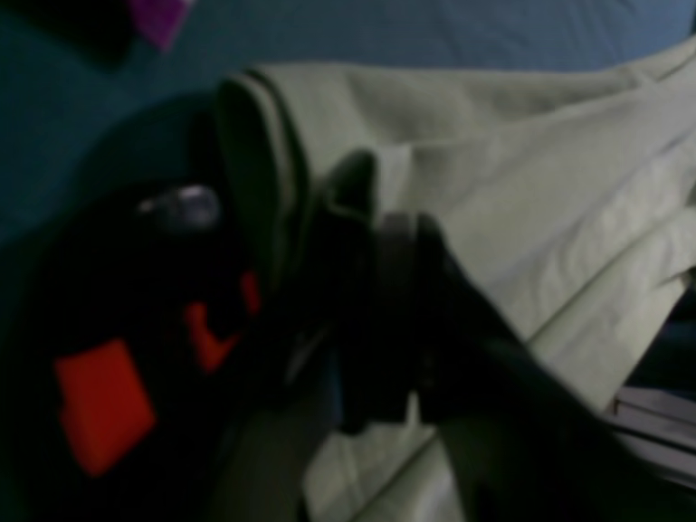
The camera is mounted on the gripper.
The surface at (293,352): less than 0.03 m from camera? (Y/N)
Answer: N.
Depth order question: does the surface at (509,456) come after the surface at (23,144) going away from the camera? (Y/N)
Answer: N.
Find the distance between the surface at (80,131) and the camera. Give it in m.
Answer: 0.096
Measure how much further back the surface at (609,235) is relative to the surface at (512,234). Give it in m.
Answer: 0.091
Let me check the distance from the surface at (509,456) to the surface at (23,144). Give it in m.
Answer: 0.094
